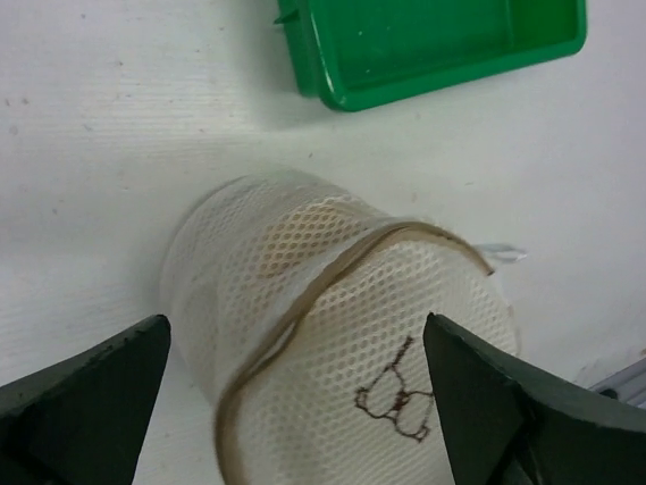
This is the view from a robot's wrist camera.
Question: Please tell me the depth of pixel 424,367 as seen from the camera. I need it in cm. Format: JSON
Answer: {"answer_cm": 20.0}

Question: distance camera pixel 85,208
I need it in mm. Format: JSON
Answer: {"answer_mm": 251}

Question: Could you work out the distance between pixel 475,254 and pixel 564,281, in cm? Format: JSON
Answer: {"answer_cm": 33.5}

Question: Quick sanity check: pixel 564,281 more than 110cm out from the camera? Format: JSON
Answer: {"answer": false}

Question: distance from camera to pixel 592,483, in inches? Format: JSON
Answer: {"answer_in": 2.4}

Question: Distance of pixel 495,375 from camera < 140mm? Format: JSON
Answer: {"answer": true}

